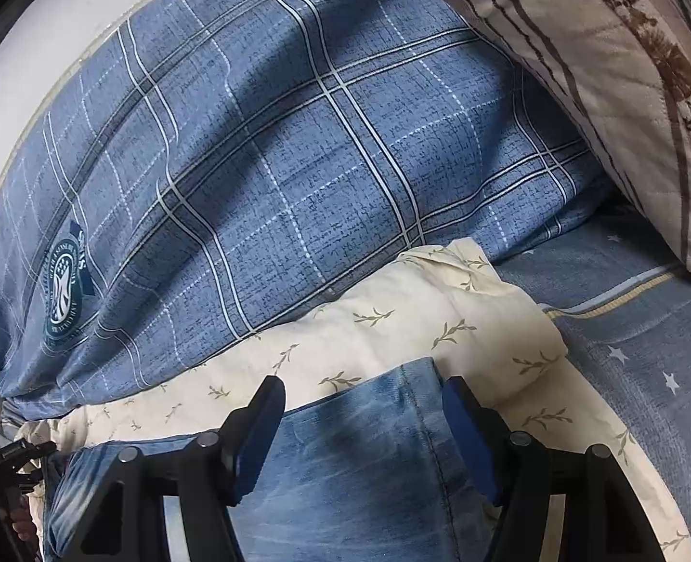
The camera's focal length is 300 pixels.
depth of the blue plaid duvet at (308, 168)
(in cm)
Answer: 21.2 cm
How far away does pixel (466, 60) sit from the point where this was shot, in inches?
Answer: 7.1 in
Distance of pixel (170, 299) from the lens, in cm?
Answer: 24.0 cm
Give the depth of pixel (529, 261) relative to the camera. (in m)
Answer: 0.221 m
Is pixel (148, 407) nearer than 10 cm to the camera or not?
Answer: No
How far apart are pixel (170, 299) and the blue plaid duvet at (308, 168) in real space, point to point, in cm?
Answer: 17.0 cm
